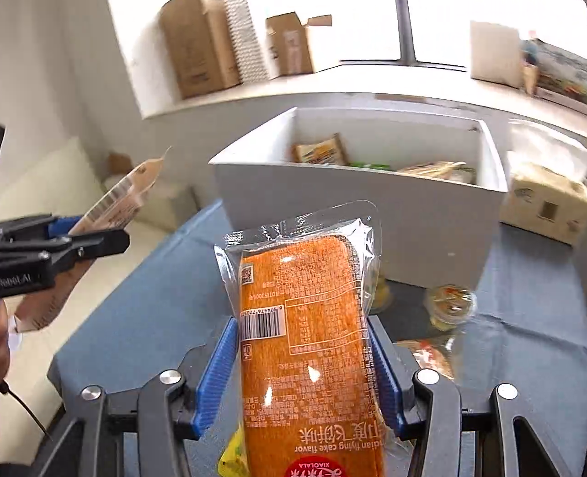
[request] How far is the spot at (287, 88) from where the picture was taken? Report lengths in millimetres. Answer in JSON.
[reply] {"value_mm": 565}
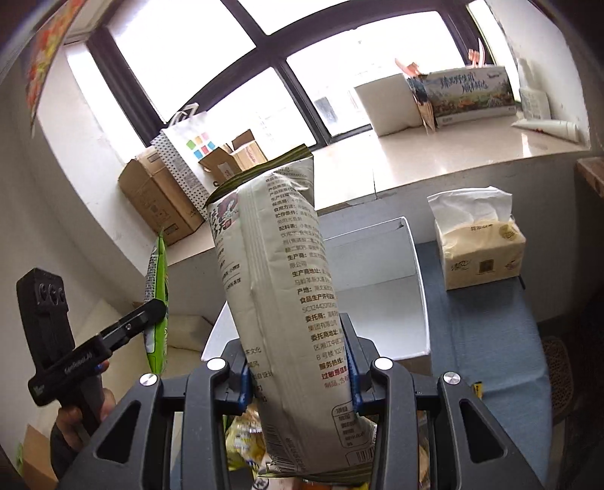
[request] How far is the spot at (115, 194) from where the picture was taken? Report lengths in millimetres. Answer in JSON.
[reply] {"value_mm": 727}
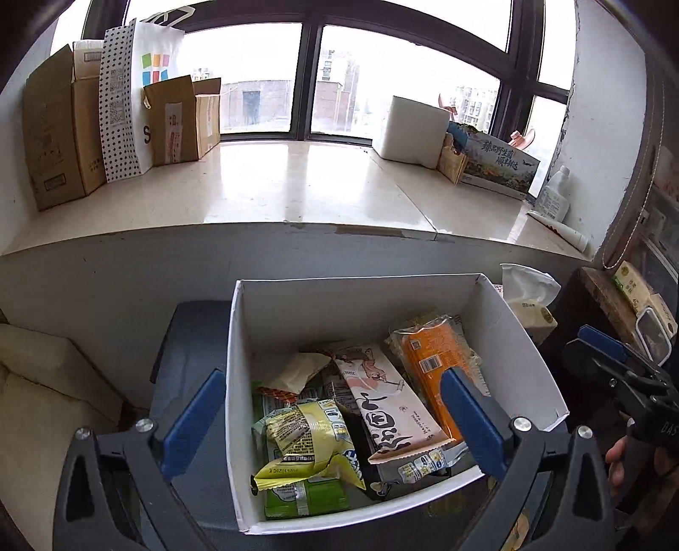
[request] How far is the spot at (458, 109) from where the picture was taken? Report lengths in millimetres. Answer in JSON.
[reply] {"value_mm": 675}
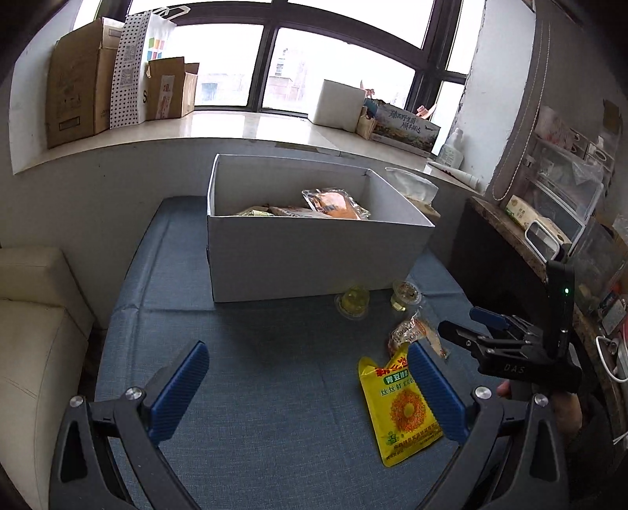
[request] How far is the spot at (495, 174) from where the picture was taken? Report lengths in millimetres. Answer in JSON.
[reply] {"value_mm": 577}
